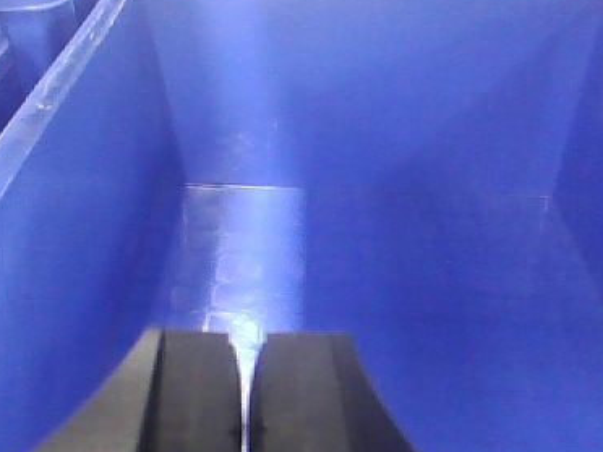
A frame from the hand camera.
> How far does the camera sit from the spot at (265, 321)?
0.50 m
> What's the range from the camera to the spot at (2, 102)?
0.44 m
> Is the spot at (245, 153) less than 0.5 m from the camera?
no
